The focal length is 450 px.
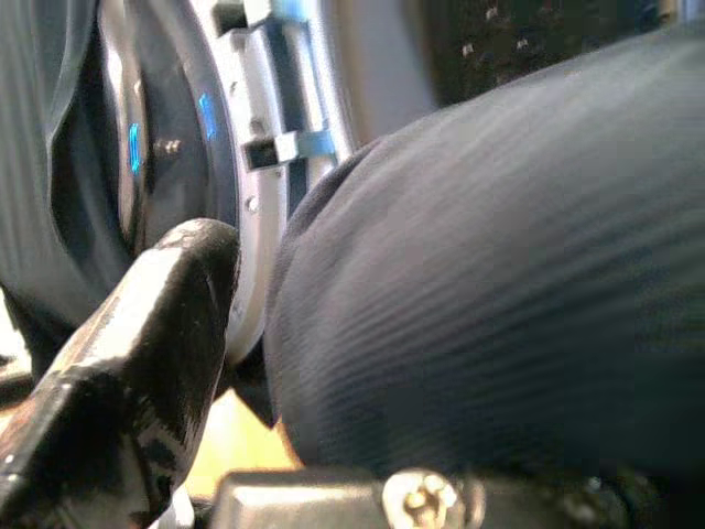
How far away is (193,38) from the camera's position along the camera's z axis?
0.908 ft

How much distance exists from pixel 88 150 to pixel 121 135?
2.6 cm

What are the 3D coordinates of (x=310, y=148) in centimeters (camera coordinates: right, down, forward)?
(-2.6, -6.9, 27.9)

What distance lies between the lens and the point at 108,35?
0.286m

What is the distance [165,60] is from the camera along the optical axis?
28.0 cm

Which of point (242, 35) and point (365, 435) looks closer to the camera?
point (365, 435)

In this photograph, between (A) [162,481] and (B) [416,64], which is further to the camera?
(B) [416,64]

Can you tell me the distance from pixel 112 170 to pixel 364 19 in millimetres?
188

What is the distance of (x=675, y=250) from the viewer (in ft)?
0.151

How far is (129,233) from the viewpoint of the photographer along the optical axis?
293mm

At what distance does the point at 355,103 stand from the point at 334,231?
205mm

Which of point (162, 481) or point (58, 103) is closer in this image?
point (162, 481)

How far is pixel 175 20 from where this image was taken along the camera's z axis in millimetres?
274

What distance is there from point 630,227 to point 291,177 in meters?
0.247

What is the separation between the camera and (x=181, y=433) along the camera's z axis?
0.066 meters

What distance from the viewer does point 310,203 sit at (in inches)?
3.68

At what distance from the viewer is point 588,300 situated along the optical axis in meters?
0.050

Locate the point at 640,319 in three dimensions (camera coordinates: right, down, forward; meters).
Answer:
(0.031, 0.006, 0.048)

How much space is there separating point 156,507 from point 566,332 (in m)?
0.060

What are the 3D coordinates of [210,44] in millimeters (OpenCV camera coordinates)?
(-88, -132, 275)

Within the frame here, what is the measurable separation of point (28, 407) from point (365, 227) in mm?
52
